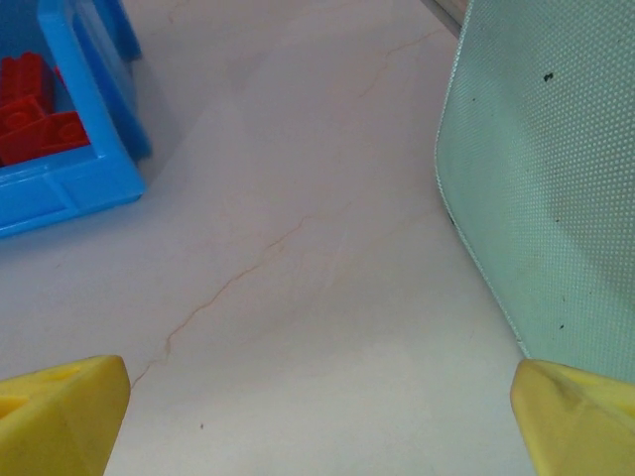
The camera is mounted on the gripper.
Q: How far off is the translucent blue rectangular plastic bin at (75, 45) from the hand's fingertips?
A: ~194 mm
